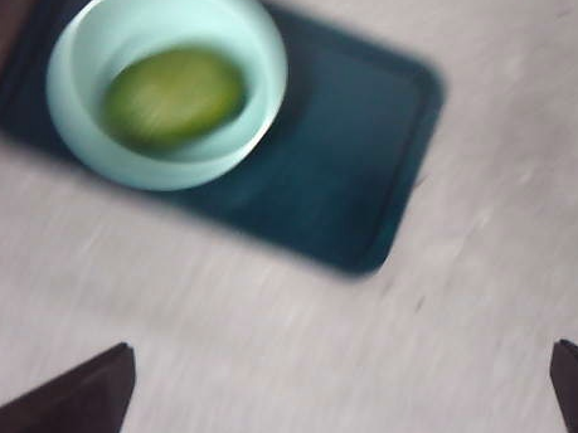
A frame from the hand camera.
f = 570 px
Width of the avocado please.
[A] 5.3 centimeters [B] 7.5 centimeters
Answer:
[A]
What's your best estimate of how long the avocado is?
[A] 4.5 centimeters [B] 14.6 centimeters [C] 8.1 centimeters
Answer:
[C]
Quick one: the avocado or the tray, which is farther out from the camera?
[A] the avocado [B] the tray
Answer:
[B]
